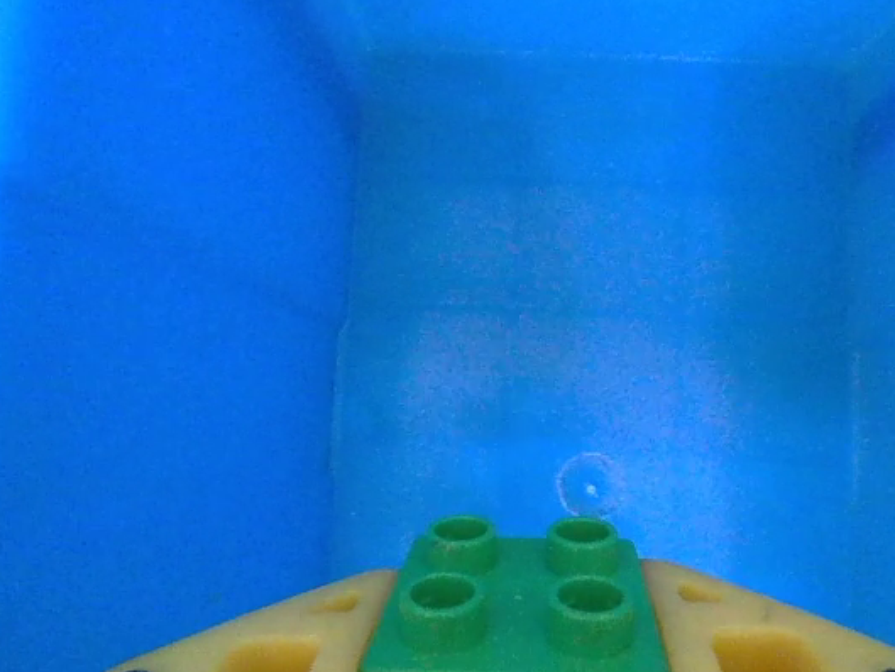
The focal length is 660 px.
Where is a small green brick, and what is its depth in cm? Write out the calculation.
Location: (515, 662)
Edge pixels: (374, 635), (658, 635)
Size in the image = 658 - 374 = 284 px
Actual size ≈ 3.0 cm
Depth = focal length * actual size / size in the image = 660 * 3.0 / 284 = 7.0 cm
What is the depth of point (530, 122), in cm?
17.0
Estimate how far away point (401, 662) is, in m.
0.06
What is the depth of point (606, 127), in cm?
16.9
